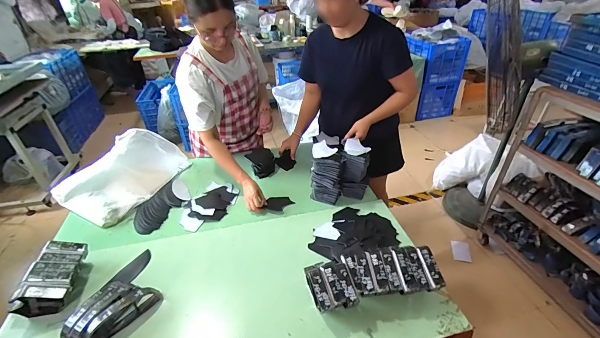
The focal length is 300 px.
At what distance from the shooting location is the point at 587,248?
4.389 feet

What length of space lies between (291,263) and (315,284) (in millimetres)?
185

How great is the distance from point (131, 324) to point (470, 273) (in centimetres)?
173.1

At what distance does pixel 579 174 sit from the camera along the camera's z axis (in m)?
1.281

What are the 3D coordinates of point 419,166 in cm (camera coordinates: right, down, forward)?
(102.9, -1.8, 256.5)

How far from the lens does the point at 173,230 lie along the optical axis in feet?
3.469

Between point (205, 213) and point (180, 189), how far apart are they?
0.206 metres

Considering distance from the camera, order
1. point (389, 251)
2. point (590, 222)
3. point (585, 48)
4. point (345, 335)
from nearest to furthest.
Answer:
point (345, 335) < point (389, 251) < point (585, 48) < point (590, 222)

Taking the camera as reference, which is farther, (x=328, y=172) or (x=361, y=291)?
(x=328, y=172)

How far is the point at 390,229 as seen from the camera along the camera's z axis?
3.428ft

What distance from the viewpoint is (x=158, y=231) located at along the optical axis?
105.4 cm

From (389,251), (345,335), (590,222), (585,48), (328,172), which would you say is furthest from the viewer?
(590,222)

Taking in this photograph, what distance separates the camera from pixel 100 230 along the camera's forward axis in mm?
1028

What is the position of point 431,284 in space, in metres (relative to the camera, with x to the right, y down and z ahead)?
(0.345, 0.303, 0.785)

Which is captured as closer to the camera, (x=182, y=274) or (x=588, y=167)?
(x=182, y=274)

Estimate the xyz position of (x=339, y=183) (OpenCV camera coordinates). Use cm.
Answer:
(15.1, 5.7, 114.8)

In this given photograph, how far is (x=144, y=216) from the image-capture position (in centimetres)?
112.1

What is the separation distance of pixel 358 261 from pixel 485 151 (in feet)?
5.397

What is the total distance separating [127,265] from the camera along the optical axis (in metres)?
0.928

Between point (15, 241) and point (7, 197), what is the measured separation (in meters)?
0.553

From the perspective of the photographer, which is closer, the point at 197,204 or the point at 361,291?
the point at 361,291

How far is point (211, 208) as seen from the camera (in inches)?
45.21

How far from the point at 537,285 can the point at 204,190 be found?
5.861 feet
